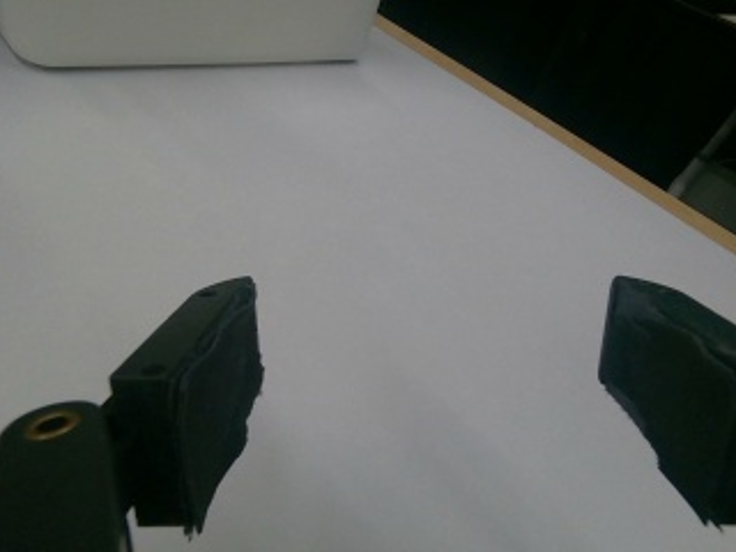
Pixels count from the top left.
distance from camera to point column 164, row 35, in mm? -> around 324 mm
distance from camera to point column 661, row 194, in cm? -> around 47.6 cm
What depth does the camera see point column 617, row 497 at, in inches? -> around 7.4 in
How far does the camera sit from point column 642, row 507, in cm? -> around 18.9 cm
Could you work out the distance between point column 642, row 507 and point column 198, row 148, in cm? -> around 27.6 cm
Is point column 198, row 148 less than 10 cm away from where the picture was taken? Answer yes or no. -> no
